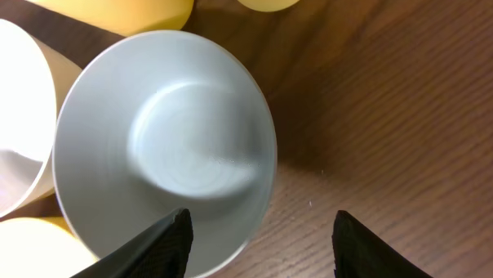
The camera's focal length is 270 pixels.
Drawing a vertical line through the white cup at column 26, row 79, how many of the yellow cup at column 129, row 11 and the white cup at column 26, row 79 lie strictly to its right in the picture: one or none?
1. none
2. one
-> 2. one
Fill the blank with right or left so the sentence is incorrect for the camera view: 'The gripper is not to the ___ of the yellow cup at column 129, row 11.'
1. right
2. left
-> 1. right
